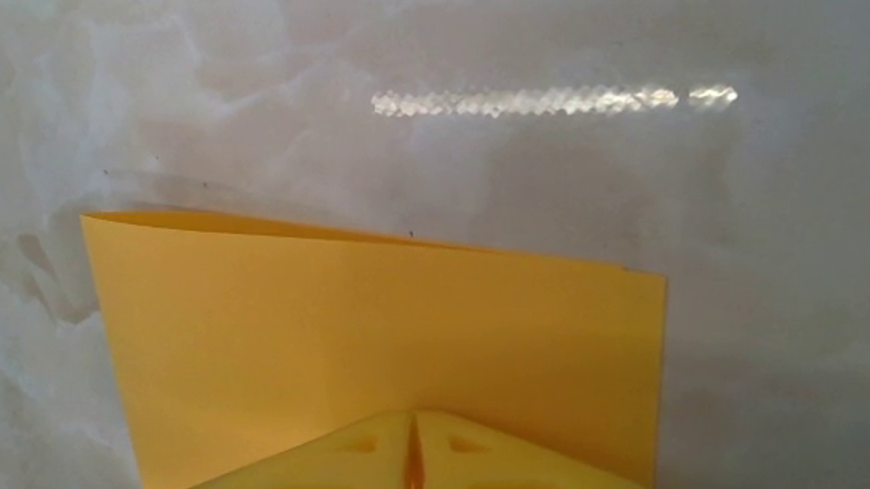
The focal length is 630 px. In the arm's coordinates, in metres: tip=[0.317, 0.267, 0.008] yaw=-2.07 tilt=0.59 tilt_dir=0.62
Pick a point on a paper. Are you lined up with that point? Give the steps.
Paper: at (261, 335)
Going straight down, the gripper lands at: (419, 439)
Offset right in the picture: about -0.028 m
Offset up in the picture: about 0.012 m
Picture right, in the arm's axes = (cos(yaw), sin(yaw)) = (cos(-2.07), sin(-2.07)) = (-0.479, -0.878)
Picture up, in the arm's axes = (-sin(yaw), cos(yaw)) = (0.878, -0.479)
Move = offset right * picture right + offset up * picture up = -0.028 * (-0.479, -0.878) + 0.012 * (0.878, -0.479) = (0.024, 0.019) m
Goal = tip + move = (0.317, 0.267) + (0.024, 0.019) = (0.341, 0.286) m
Length of the move = sqrt(0.024^2 + 0.019^2) = 0.031 m
Lined up (within 0.02 m)? 0.031 >= 0.02, so no
